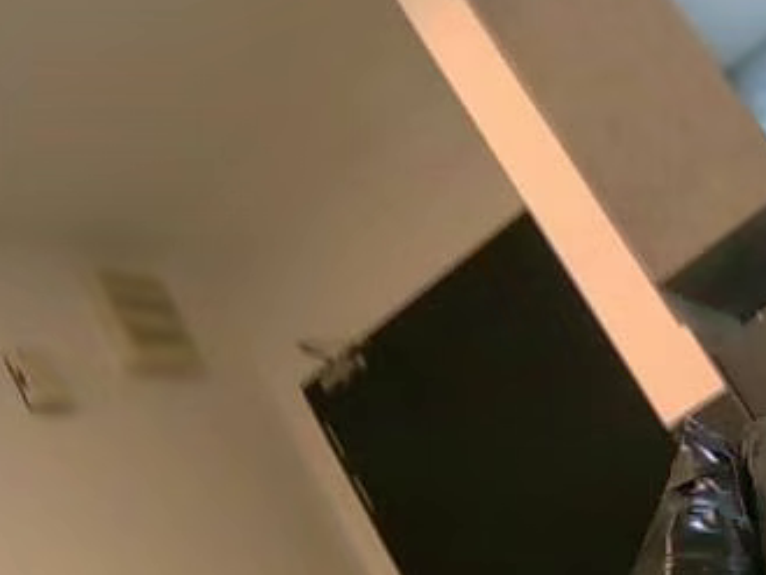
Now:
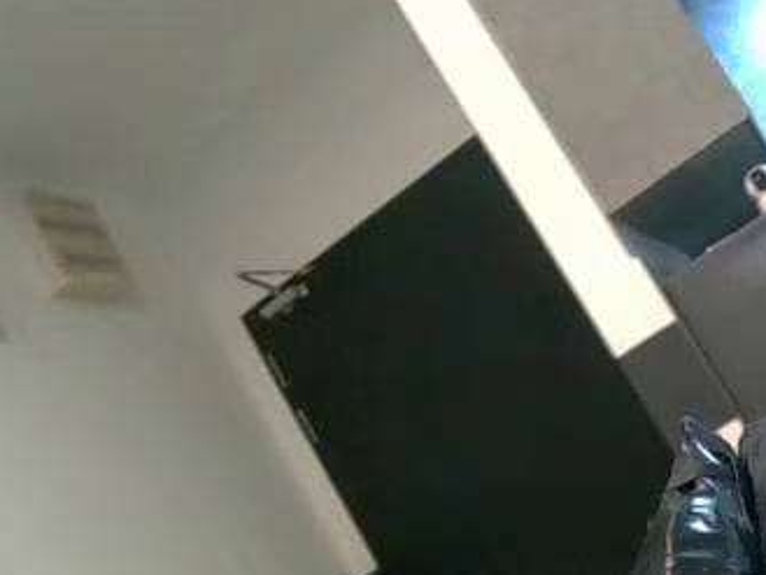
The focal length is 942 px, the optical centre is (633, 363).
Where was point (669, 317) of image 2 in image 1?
[719, 386]
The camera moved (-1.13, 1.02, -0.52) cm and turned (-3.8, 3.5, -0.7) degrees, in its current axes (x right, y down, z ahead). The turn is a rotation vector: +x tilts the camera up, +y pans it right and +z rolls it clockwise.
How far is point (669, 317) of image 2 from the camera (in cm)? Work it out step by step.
In image 1: (719, 386)
Lens distortion: small
Corrected for the turn = (719, 386) rotated by (3.8, -3.5, 0.7) degrees = (661, 324)
Disparity in x = 661 - 669 = -8 px, too small to triangulate
Depth by eye ~ 150.8 cm
